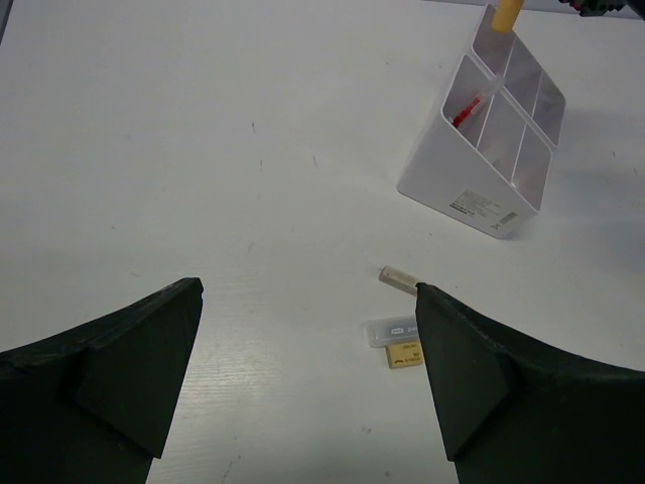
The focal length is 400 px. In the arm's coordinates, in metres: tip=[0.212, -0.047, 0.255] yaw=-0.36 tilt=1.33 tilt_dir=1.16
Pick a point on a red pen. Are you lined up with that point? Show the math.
Red pen: pixel (469, 108)
Where the gripper would land if lowered vertically: (271, 375)
Gap right in the picture ≈ 0.190 m
Gap up in the picture ≈ 0.266 m
Picture right, in the arm's axes = (cos(yaw), sin(yaw)) = (cos(-0.36), sin(-0.36)) = (0.936, -0.352)
Picture up, in the arm's axes = (-sin(yaw), cos(yaw)) = (0.352, 0.936)
Move = gap right × picture right + gap up × picture up = 0.190 × (0.936, -0.352) + 0.266 × (0.352, 0.936) = (0.271, 0.182) m
New position = tip + move = (0.212, -0.047) + (0.271, 0.182) = (0.483, 0.135) m
Distance to move = √(0.271² + 0.182²) = 0.326 m
Lined up (within 0.02 m)? 0.326 ≥ 0.02, so no
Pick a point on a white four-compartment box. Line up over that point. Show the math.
White four-compartment box: pixel (484, 192)
Where the gripper would land if lowered vertically: (271, 375)
Gap right in the picture ≈ 0.206 m
Gap up in the picture ≈ 0.179 m
Picture right, in the arm's axes = (cos(yaw), sin(yaw)) = (cos(-0.36), sin(-0.36)) = (0.936, -0.352)
Picture up, in the arm's axes = (-sin(yaw), cos(yaw)) = (0.352, 0.936)
Move = gap right × picture right + gap up × picture up = 0.206 × (0.936, -0.352) + 0.179 × (0.352, 0.936) = (0.256, 0.095) m
New position = tip + move = (0.212, -0.047) + (0.256, 0.095) = (0.468, 0.048) m
Distance to move = √(0.256² + 0.095²) = 0.273 m
Lined up to begin with (within 0.02 m)? 0.273 ≥ 0.02, so no
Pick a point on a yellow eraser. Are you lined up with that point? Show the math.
Yellow eraser: pixel (401, 355)
Where the gripper would land if lowered vertically: (271, 375)
Gap right in the picture ≈ 0.124 m
Gap up in the picture ≈ 0.020 m
Picture right, in the arm's axes = (cos(yaw), sin(yaw)) = (cos(-0.36), sin(-0.36)) = (0.936, -0.352)
Picture up, in the arm's axes = (-sin(yaw), cos(yaw)) = (0.352, 0.936)
Move = gap right × picture right + gap up × picture up = 0.124 × (0.936, -0.352) + 0.020 × (0.352, 0.936) = (0.123, -0.025) m
New position = tip + move = (0.212, -0.047) + (0.123, -0.025) = (0.335, -0.072) m
Distance to move = √(0.123² + (-0.025)²) = 0.126 m
Lined up (within 0.02 m)? 0.126 ≥ 0.02, so no
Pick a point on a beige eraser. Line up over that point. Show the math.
Beige eraser: pixel (397, 277)
Where the gripper would land if lowered vertically: (271, 375)
Gap right in the picture ≈ 0.123 m
Gap up in the picture ≈ 0.098 m
Picture right, in the arm's axes = (cos(yaw), sin(yaw)) = (cos(-0.36), sin(-0.36)) = (0.936, -0.352)
Picture up, in the arm's axes = (-sin(yaw), cos(yaw)) = (0.352, 0.936)
Move = gap right × picture right + gap up × picture up = 0.123 × (0.936, -0.352) + 0.098 × (0.352, 0.936) = (0.150, 0.048) m
New position = tip + move = (0.212, -0.047) + (0.150, 0.048) = (0.362, 0.001) m
Distance to move = √(0.150² + 0.048²) = 0.157 m
Lined up to begin with (within 0.02 m)? 0.157 ≥ 0.02, so no
